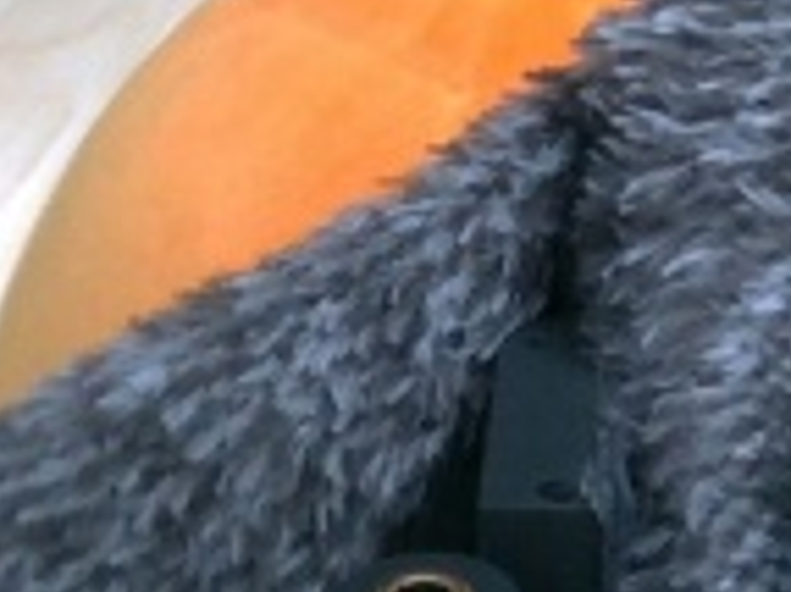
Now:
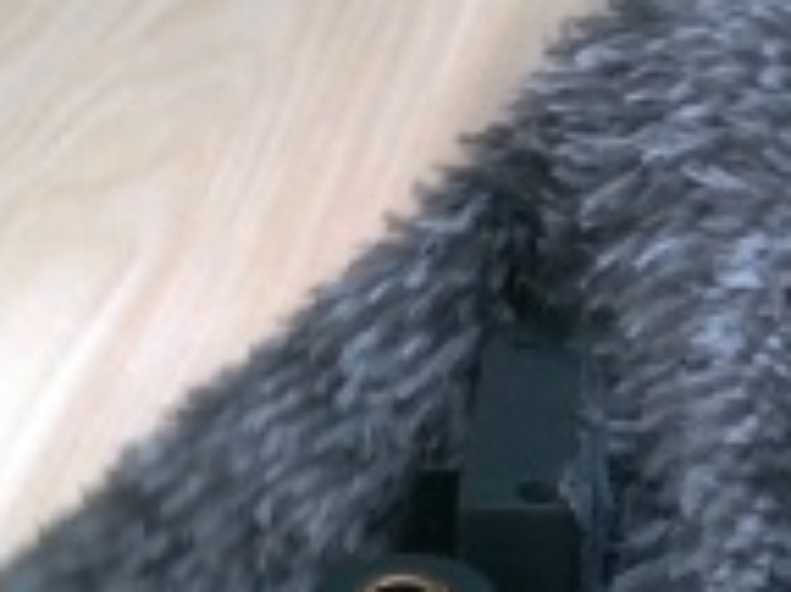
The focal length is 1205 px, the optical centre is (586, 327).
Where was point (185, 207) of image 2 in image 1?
[125, 68]
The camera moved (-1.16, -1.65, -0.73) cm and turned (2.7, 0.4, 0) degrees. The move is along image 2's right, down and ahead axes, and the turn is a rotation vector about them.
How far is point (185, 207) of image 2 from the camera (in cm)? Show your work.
Same point in image 1: (125, 68)
Lens distortion: small
With the camera's turn undone = (125, 68) rotated by (-2.7, -0.4, 0) degrees = (120, 126)
Parallax in y = 126 - 207 = -81 px
Pixels from centre = 126 - 327 = -201 px
Depth = (focal length × move down - pixels from centre × move ahead) / parallax = (1205 × (-1.65) - (-201) × (-0.73)) / (-81) = (-1988.25 - 146.73) / (-81) = -2134.98 / (-81) = 26.4 cm
